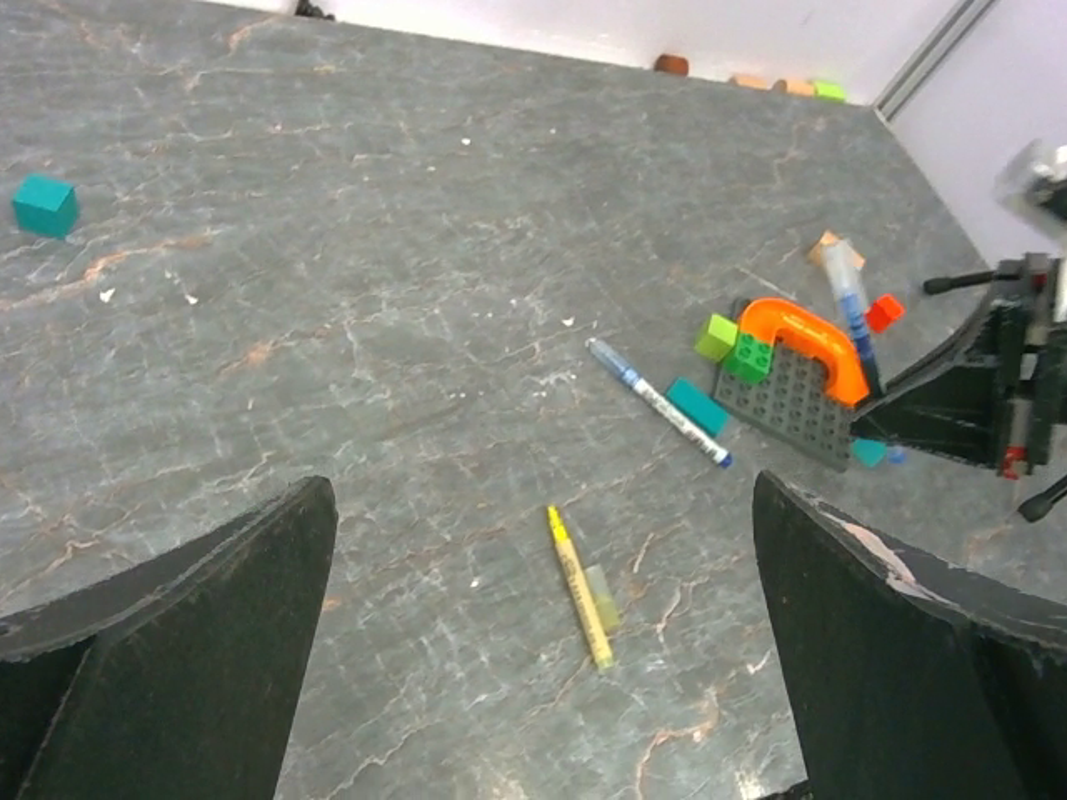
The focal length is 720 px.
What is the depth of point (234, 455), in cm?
41.7
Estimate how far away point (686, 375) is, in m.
0.580
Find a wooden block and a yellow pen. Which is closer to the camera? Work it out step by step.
Wooden block: pixel (827, 240), depth ≈ 71.2 cm
Yellow pen: pixel (582, 595), depth ≈ 43.9 cm
Compare the depths: 43.9 < 71.2
Closer to the camera: yellow pen
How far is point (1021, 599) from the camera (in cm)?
8.6
